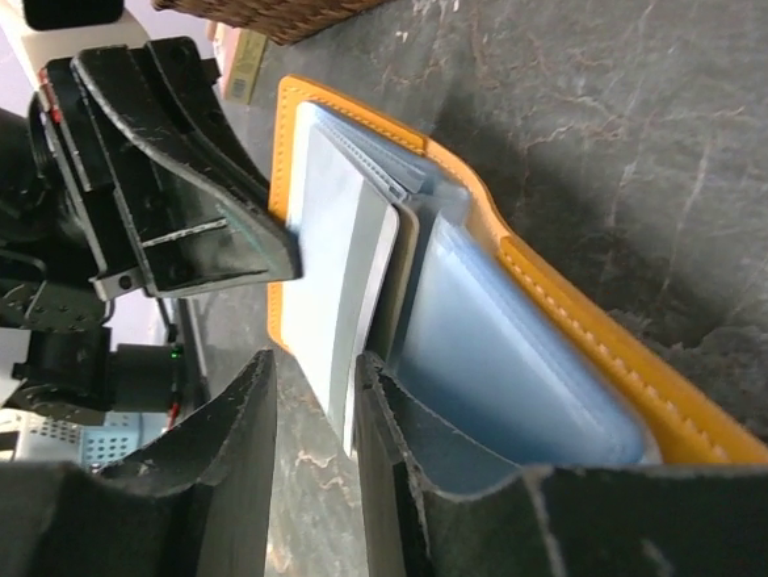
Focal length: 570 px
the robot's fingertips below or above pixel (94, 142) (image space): below
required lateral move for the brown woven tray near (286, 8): left
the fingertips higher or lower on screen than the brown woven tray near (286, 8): lower
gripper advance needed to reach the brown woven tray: 18.0 cm
